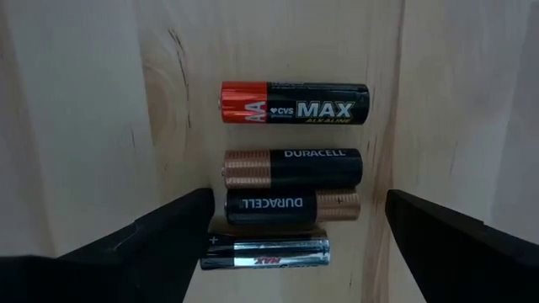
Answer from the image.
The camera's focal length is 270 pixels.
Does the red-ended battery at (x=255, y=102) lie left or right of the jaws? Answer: Left
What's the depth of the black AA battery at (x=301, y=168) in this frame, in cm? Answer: Around 9.6 cm
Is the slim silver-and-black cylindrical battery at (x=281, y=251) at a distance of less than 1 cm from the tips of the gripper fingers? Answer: Nope
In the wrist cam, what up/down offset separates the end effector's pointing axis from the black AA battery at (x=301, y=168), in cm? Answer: Up 1.7 cm
